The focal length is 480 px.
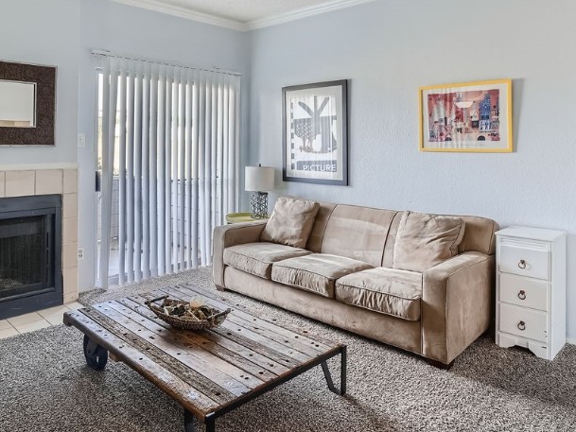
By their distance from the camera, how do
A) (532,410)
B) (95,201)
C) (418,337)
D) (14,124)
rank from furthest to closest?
1. (95,201)
2. (14,124)
3. (418,337)
4. (532,410)

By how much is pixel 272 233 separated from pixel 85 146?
181cm

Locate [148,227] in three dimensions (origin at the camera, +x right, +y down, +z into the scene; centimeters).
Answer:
(-131, 9, 459)

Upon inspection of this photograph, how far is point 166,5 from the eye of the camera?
4478 millimetres

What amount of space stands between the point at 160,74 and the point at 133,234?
1.53m

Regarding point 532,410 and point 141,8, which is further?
point 141,8

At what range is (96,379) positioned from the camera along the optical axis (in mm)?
2842

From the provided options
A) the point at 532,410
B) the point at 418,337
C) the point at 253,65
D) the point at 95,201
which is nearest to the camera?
the point at 532,410

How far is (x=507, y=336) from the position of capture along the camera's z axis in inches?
126

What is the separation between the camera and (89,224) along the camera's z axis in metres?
4.30

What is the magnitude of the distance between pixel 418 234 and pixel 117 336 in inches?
83.1

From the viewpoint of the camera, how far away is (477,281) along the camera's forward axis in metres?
3.14

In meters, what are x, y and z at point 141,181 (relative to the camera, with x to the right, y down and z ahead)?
(-1.35, -0.34, 4.47)

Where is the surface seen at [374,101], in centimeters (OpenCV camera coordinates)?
(76, -102, 416)

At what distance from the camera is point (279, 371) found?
7.34ft

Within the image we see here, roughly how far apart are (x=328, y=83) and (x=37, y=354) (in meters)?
3.15

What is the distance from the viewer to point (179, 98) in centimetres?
467

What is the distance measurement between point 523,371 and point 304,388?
1.30m

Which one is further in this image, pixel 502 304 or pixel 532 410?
pixel 502 304

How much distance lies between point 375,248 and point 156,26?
2.92 m

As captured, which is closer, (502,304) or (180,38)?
(502,304)

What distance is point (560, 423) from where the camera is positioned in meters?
2.38

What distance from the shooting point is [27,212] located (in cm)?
378
